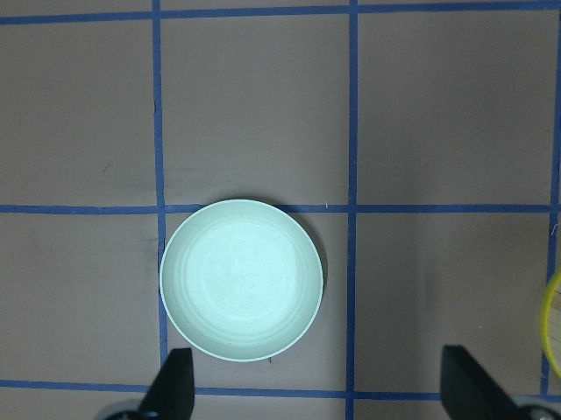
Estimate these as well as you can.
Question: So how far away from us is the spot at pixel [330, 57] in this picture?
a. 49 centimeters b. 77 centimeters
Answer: a

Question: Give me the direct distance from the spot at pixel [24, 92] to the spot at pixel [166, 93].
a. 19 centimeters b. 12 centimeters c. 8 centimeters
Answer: a

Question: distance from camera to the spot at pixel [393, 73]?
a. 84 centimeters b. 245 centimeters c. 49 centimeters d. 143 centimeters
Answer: c

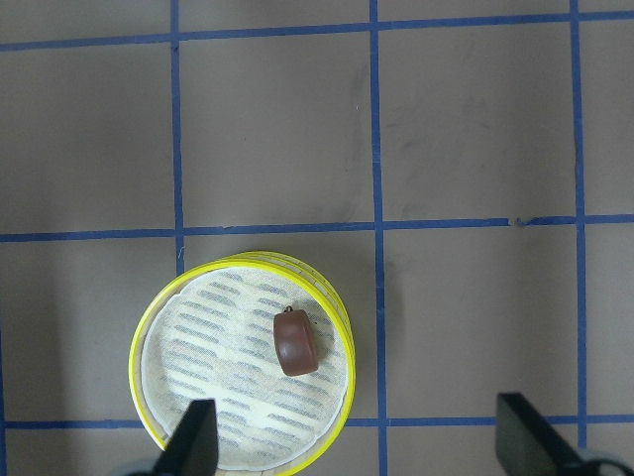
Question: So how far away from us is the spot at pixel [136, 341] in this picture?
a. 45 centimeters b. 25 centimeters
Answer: a

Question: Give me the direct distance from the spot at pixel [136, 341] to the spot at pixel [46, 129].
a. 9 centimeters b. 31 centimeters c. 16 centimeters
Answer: b

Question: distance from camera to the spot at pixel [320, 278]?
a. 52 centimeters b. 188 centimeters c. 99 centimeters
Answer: a

